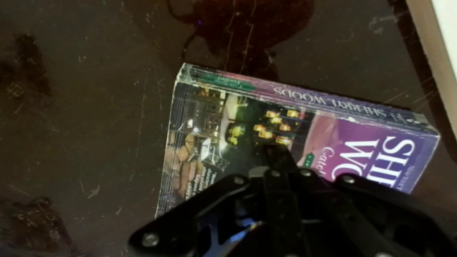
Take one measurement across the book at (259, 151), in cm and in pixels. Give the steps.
Physical span ≈ 16.6 cm
Edges: (167, 139), (420, 174)
Span in the image = √((420 − 167)² + (174 − 139)²) = 255 px
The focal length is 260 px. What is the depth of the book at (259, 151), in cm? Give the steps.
Depth = focal length × physical span / span in the image = 260 × 16.6 / 255 = 16.9 cm
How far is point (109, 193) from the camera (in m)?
0.212
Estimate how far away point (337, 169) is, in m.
0.173
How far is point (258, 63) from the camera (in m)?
0.173
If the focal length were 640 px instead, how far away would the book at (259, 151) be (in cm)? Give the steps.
Depth = focal length × physical span / span in the image = 640 × 16.6 / 255 = 41.7 cm
